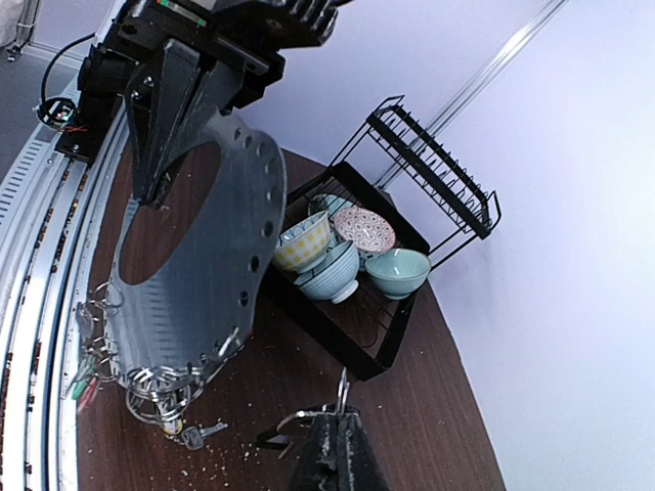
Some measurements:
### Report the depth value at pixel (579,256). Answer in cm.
55.5 centimeters

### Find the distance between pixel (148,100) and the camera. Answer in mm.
165 millimeters

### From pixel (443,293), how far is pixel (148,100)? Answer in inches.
29.4 inches

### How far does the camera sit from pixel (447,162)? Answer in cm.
66.8 centimeters

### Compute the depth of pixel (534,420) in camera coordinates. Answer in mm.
534 millimeters

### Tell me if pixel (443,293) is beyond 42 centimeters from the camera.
Yes

